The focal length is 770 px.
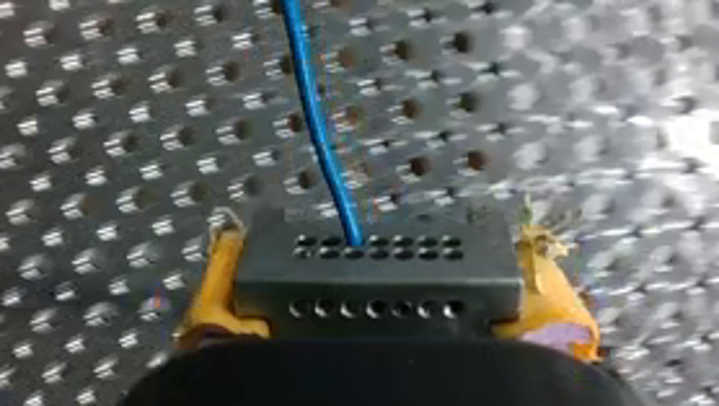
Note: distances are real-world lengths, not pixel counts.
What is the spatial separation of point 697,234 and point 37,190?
0.751ft

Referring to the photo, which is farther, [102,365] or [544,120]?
[102,365]

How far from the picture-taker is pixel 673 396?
0.270 m

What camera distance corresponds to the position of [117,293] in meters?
0.281

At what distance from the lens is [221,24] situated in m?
0.262

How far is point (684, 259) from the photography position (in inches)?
10.33

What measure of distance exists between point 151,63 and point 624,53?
158mm

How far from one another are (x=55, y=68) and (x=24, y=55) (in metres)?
0.011

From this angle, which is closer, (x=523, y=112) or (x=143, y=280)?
(x=523, y=112)

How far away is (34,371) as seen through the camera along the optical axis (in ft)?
0.947

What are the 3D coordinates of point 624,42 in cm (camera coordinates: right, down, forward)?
(8.7, -5.2, 25.2)

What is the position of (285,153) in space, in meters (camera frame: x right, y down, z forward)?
(-0.025, -0.017, 0.267)

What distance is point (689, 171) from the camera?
0.845 ft

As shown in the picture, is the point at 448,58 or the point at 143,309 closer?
the point at 448,58

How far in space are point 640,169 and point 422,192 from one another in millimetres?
73

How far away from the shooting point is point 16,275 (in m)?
0.283

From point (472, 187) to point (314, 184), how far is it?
5.5cm

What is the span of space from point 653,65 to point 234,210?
0.149 metres

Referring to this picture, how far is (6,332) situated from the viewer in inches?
11.32

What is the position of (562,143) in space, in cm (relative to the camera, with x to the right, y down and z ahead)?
(6.8, -2.0, 25.9)

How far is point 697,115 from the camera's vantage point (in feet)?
0.835
